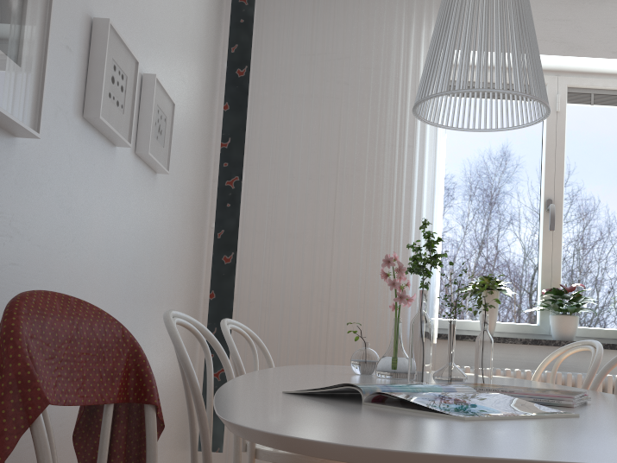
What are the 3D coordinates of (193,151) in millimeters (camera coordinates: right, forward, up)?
(-520, 3522, 361)

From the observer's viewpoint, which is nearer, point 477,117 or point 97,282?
point 97,282

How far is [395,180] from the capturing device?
394 cm

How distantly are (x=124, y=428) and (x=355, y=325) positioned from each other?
94.9 inches

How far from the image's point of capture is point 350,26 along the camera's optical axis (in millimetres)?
4077

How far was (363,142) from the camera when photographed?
13.0ft

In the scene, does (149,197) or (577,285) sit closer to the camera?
(149,197)

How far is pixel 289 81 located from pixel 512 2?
252 cm

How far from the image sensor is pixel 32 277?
5.80 feet

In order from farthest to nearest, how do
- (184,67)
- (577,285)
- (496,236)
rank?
(496,236) > (577,285) > (184,67)

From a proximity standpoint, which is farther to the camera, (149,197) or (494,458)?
(149,197)

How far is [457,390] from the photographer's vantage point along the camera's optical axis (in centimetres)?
127

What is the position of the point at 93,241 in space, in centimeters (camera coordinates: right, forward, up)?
(-61, 219, -3)

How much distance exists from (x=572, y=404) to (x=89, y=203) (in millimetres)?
1392

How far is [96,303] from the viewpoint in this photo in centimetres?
223

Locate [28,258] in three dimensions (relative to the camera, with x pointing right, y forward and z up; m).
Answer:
(-0.63, 1.74, -0.06)

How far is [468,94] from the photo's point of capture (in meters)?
4.32

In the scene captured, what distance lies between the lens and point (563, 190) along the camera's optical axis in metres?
4.21

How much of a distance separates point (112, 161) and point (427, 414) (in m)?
1.57

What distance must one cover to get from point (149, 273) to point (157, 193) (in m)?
0.30

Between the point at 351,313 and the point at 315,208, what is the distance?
570 millimetres

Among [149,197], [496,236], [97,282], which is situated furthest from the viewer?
[496,236]

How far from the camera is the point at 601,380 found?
2079 mm
